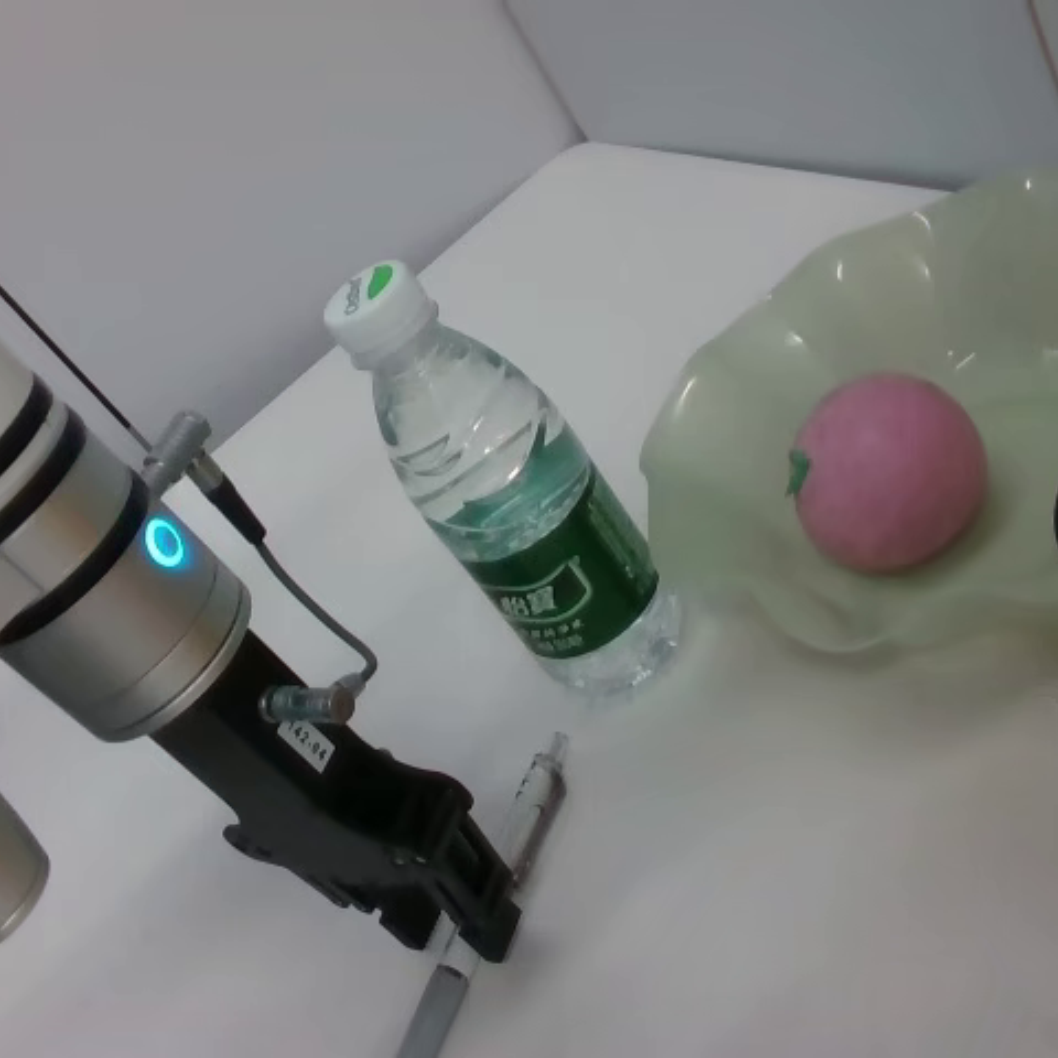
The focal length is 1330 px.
Q: How wide should I open the fingers to get around the bottle @ column 512, row 519?
A: 0.058 m
Q: Where along the depth axis is the bottle @ column 512, row 519, counting from the camera?
A: 0.442 m
Q: How far does the bottle @ column 512, row 519 extend at its longest?
A: 0.178 m
